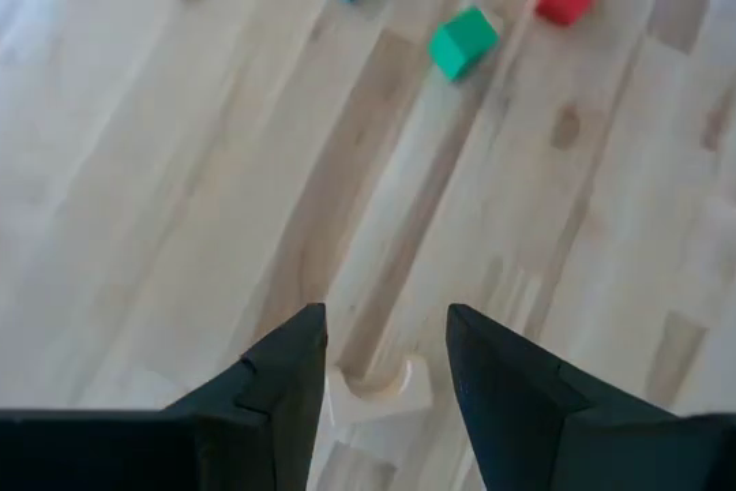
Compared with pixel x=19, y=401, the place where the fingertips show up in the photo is higher.
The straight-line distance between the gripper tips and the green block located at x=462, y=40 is 246 millimetres.
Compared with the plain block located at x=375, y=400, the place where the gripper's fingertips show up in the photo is higher.
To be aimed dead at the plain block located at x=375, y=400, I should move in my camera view down.
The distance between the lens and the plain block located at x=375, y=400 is 278 millimetres.
